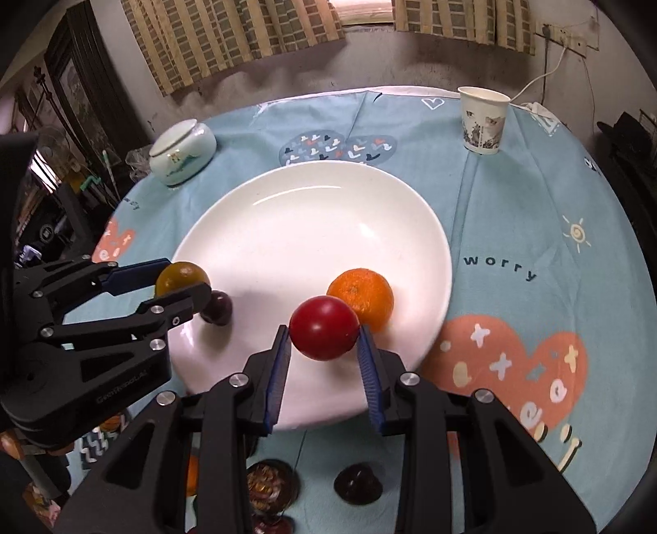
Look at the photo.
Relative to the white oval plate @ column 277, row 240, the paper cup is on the right in the image.
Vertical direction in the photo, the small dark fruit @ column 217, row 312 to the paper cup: up.
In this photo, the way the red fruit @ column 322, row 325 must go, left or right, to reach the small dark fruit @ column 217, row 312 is left.
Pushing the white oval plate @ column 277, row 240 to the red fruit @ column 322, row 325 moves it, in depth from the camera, closer
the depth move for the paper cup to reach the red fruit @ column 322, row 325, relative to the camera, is closer
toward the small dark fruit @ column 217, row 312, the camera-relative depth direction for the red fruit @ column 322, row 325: farther
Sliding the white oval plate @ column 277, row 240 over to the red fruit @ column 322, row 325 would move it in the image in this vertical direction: down.
